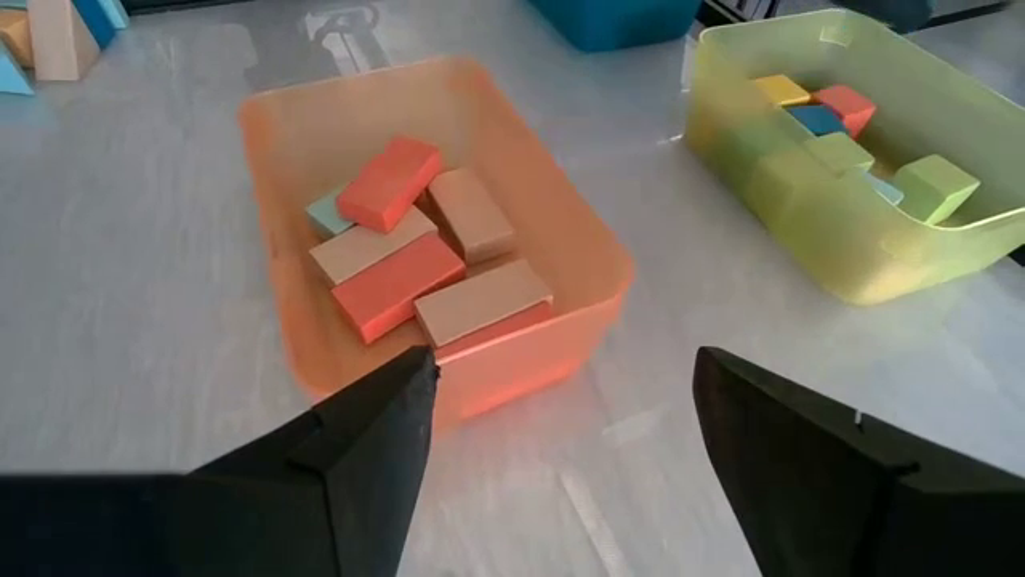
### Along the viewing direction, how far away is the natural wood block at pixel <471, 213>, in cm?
The camera is 28.1 centimetres from the natural wood block at pixel <471, 213>.

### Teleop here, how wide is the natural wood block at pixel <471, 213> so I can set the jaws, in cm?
Just about 3.0 centimetres.

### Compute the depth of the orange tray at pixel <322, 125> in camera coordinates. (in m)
I'd say 0.278 metres.

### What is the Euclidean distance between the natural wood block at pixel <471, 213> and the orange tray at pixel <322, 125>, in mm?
Straight line: 92 millimetres.

